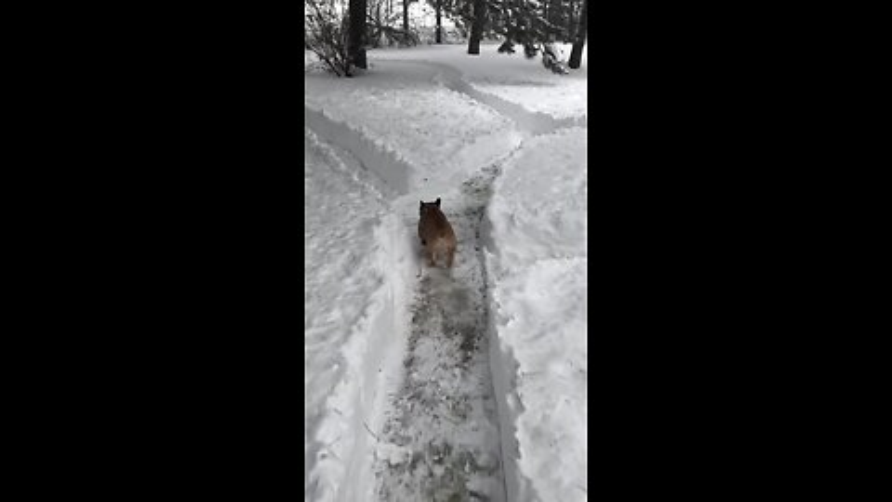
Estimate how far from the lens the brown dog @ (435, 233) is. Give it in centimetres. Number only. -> 445.5
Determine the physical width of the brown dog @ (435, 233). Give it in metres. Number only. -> 0.203
